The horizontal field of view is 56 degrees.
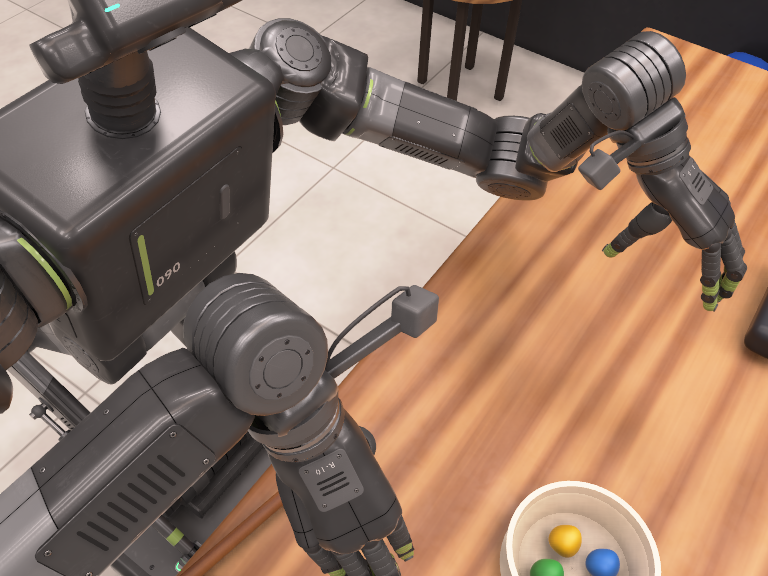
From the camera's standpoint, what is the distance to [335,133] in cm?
89.1

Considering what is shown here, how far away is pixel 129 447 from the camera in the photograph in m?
0.39

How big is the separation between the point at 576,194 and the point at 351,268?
0.99 metres

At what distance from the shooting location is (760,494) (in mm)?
831

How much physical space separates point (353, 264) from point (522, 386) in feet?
3.85

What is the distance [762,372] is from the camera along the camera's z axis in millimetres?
933

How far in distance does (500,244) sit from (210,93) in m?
0.50

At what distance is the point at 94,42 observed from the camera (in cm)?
50.5

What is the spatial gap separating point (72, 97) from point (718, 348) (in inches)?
32.85

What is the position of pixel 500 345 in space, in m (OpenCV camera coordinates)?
(0.154, 0.076, 0.949)

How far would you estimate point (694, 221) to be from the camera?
695mm

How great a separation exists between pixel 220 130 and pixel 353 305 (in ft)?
4.14

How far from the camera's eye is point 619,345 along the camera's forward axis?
0.95 meters

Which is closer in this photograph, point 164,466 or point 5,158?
point 164,466

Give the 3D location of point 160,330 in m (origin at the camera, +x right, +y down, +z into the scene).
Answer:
(-0.302, 0.057, 0.966)

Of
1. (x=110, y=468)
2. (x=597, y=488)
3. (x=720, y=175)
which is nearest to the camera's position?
(x=110, y=468)

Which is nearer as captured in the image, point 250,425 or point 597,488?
point 250,425

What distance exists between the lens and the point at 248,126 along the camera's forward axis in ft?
2.43

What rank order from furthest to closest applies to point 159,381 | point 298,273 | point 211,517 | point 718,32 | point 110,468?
point 718,32
point 298,273
point 211,517
point 159,381
point 110,468

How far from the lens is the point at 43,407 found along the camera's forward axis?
48.46 inches

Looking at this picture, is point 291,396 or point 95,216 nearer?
point 291,396

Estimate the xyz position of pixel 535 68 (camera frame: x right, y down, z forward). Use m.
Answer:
(0.557, -0.806, 2.630)

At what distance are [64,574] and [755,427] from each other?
80.4 cm
